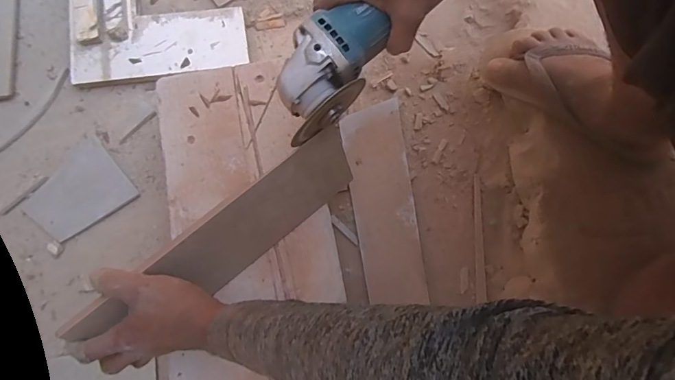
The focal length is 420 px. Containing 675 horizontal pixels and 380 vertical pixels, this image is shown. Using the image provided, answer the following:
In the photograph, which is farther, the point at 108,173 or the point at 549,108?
the point at 108,173

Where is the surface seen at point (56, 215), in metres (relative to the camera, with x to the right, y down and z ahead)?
(-0.388, 0.036, 0.585)

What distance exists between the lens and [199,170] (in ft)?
1.760

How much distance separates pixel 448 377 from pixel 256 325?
0.516 ft

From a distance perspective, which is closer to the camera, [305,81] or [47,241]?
[305,81]

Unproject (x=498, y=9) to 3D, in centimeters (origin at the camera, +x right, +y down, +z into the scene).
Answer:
(23.7, -26.6, 62.5)

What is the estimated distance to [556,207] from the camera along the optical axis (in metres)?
0.526

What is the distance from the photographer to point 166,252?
0.394 metres

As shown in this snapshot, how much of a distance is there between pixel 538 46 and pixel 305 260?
1.308 ft

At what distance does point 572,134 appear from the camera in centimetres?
53.9

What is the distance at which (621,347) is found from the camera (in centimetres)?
16.2

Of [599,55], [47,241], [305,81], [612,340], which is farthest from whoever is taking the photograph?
[47,241]

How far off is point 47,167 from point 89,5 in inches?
9.62

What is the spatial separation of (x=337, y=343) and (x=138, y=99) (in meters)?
0.522

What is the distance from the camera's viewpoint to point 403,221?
589 millimetres

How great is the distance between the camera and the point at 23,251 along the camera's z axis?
573mm

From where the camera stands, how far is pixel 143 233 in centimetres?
58.9

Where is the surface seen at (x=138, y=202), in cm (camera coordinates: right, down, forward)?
(-28.2, 1.7, 60.0)

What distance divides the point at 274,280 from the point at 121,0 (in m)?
0.468

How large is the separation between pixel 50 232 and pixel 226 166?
0.879 ft

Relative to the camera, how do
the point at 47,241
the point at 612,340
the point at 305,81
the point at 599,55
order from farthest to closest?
the point at 47,241 → the point at 599,55 → the point at 305,81 → the point at 612,340

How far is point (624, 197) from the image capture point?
0.525 metres
